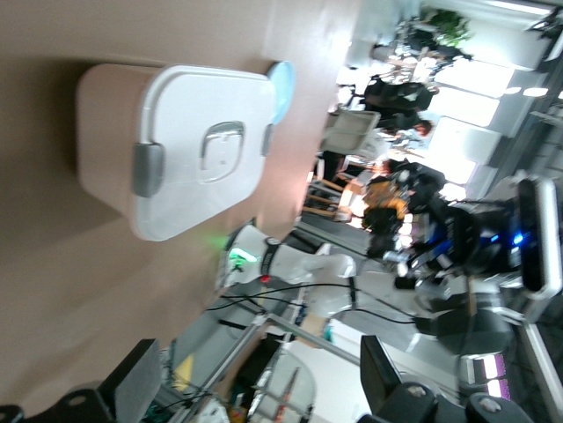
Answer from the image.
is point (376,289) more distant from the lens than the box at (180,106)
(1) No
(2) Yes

(2)

